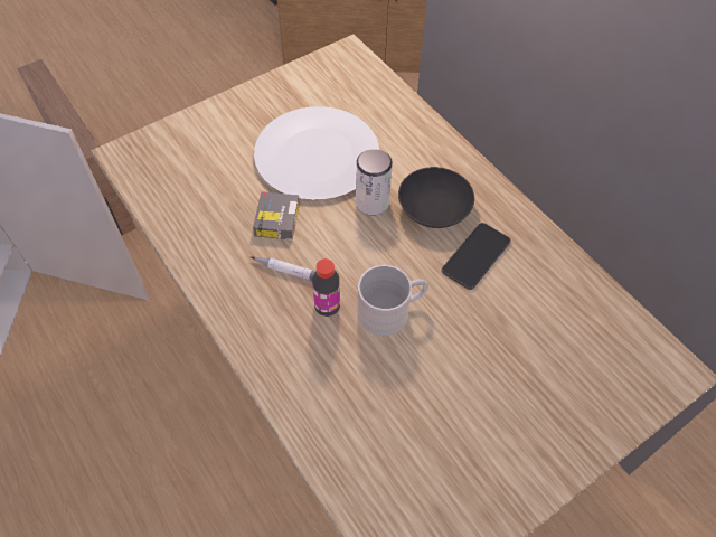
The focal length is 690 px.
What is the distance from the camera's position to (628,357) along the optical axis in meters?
1.175

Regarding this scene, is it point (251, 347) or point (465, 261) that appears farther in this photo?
point (465, 261)

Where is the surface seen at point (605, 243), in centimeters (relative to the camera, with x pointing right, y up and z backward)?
(57.4, 5.8, -159.8)

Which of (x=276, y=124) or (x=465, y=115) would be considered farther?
(x=465, y=115)

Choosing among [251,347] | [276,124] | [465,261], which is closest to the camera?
[251,347]

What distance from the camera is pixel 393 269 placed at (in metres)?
1.169

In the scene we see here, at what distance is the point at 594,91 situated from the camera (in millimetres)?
1397

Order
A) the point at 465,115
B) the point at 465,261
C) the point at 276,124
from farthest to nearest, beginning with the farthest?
the point at 465,115
the point at 276,124
the point at 465,261

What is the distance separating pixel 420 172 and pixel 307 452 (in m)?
0.584

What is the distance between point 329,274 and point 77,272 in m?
1.473

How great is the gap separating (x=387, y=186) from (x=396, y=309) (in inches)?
10.56

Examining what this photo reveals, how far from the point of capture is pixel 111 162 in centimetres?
140.5

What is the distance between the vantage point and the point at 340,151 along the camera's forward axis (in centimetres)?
142.3

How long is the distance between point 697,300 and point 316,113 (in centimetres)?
89.2

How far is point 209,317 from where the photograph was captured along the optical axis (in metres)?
1.209

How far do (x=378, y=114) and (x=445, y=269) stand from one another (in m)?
0.420

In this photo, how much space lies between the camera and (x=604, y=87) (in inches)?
53.93

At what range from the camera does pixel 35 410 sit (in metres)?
2.108

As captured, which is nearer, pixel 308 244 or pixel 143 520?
pixel 308 244

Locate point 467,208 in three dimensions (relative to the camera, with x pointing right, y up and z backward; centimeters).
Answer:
(20.9, 11.4, -131.8)

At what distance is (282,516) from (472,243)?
1.078m

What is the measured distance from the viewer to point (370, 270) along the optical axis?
1164 millimetres

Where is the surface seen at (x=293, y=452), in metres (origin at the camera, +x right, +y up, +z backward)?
(-0.101, -0.288, -1.078)
